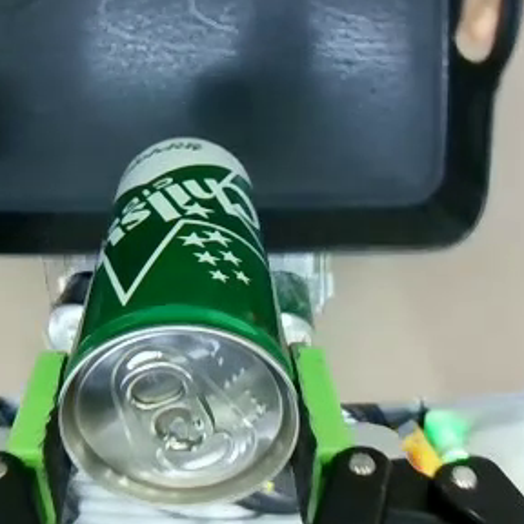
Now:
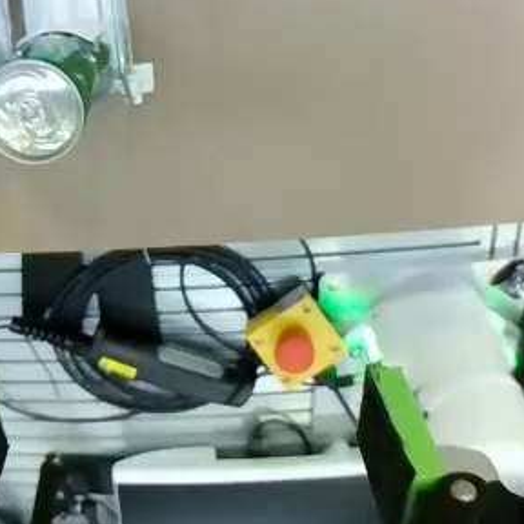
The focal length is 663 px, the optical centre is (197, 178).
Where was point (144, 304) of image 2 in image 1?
hidden
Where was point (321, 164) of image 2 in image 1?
[447, 346]
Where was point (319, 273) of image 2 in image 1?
[426, 408]
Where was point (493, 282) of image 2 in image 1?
out of view
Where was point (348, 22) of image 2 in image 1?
[478, 246]
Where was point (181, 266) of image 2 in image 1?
hidden
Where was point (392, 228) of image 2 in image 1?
[494, 389]
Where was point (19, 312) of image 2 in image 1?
hidden
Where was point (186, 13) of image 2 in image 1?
hidden
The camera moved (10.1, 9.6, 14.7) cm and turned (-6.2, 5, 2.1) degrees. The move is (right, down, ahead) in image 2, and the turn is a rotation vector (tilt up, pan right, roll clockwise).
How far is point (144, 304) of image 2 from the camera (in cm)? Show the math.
In image 1: hidden, so can't triangulate
Depth by eye ~ 67.2 cm
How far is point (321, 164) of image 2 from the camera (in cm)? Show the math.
In image 1: (447, 346)
Lens distortion: too large to triangulate
Depth by eye ~ 47.3 cm
